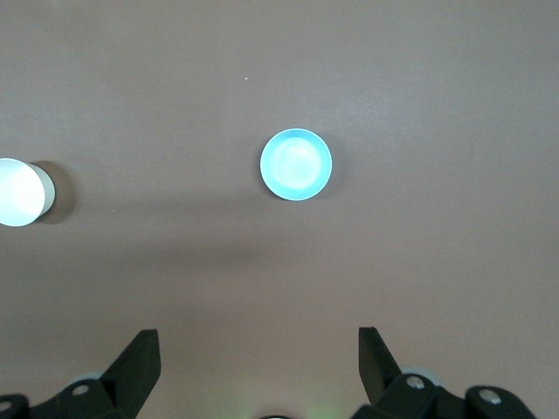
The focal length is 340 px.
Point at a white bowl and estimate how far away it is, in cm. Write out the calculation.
Pixel: (18, 192)
Edges: (27, 163), (27, 224)
Apparent size = 224 − 163 = 61 px
Real size ≈ 10.5 cm
Depth = focal length × real size ÷ apparent size = 340 × 10.5 ÷ 61 = 58.5 cm
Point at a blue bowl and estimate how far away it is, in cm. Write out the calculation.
Pixel: (297, 163)
Edges: (259, 164), (332, 164)
Apparent size = 332 − 259 = 73 px
Real size ≈ 12.4 cm
Depth = focal length × real size ÷ apparent size = 340 × 12.4 ÷ 73 = 57.8 cm
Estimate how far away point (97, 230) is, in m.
0.641
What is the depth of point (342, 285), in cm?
64.4
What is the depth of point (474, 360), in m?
0.662
